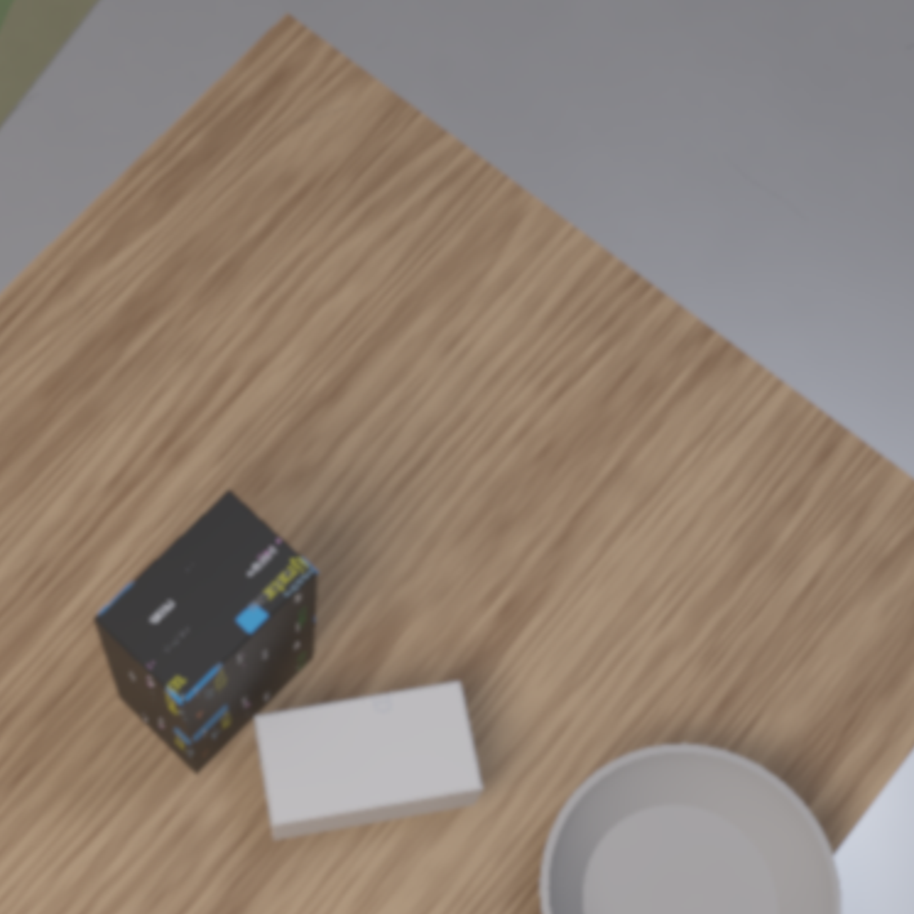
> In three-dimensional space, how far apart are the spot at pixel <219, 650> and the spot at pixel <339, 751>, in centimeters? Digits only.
7.8
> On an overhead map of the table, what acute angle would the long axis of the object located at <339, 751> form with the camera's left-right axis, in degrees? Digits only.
11
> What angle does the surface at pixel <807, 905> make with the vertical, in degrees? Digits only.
36
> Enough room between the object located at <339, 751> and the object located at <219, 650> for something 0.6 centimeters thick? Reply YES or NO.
NO.
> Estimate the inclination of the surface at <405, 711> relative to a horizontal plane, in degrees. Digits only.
0
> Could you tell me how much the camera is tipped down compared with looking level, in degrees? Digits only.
69
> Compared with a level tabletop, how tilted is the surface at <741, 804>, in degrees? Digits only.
52
